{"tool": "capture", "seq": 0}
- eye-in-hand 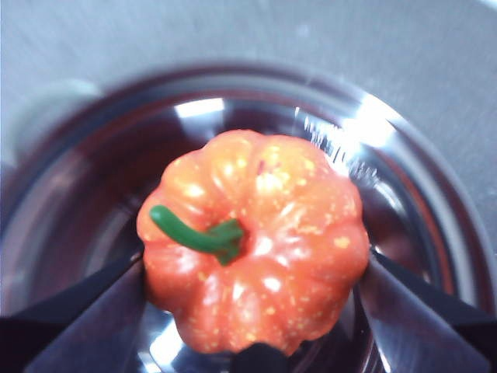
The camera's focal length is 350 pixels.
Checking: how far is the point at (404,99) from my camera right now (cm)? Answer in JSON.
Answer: {"answer_cm": 36.2}
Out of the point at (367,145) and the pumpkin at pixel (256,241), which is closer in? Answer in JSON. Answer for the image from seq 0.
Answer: {"answer": "pumpkin at pixel (256,241)"}
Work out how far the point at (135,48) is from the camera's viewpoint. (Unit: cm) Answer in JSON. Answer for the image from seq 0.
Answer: {"answer_cm": 39.0}
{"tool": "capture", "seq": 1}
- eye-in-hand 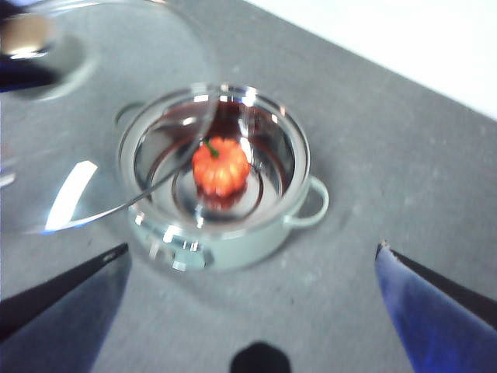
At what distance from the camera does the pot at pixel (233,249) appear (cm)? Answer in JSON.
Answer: {"answer_cm": 40.6}
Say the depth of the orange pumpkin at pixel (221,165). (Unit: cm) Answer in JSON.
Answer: {"answer_cm": 45.3}
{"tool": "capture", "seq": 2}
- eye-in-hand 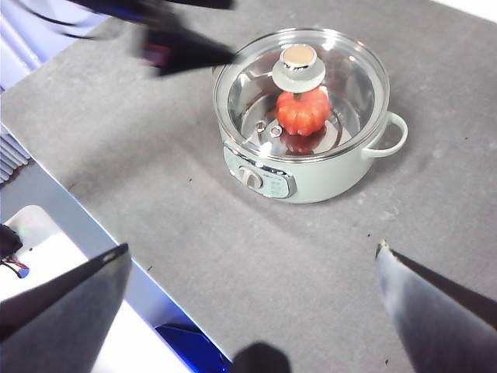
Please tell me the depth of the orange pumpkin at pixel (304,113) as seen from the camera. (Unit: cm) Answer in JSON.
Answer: {"answer_cm": 50.3}
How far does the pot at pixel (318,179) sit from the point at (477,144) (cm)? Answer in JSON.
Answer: {"answer_cm": 29.5}
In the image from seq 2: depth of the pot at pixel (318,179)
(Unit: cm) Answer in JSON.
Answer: {"answer_cm": 46.3}
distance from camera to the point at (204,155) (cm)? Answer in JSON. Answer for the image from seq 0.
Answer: {"answer_cm": 11.2}
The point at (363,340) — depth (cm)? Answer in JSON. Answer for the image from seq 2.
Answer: {"answer_cm": 44.8}
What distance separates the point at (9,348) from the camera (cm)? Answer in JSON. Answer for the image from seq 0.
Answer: {"answer_cm": 5.4}
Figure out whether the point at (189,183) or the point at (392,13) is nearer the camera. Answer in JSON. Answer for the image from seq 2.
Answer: {"answer": "point at (189,183)"}
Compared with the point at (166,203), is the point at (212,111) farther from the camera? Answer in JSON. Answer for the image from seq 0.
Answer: {"answer": true}
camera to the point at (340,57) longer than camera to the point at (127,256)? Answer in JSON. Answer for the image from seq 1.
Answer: {"answer": true}
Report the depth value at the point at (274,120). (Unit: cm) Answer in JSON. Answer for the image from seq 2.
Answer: {"answer_cm": 58.8}
